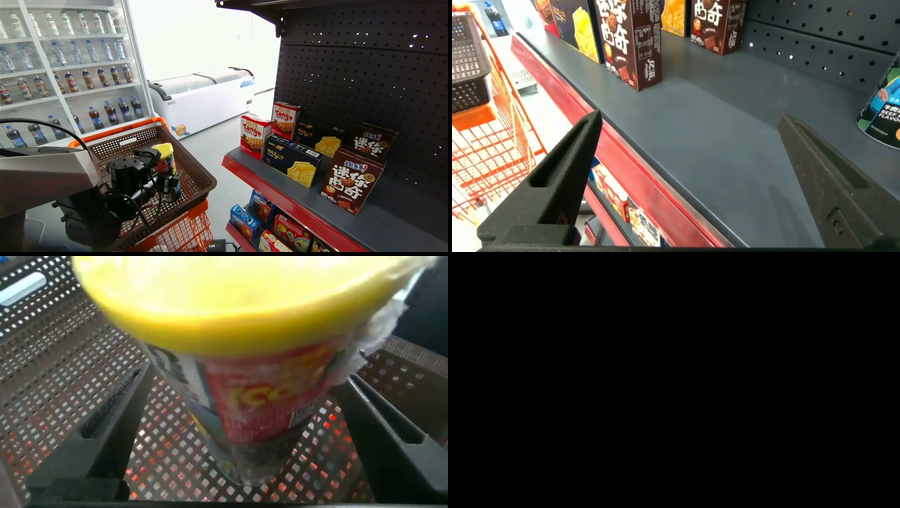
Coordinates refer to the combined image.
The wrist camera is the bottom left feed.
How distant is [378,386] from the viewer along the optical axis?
185mm

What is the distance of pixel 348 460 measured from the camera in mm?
197

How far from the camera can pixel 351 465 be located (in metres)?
0.20
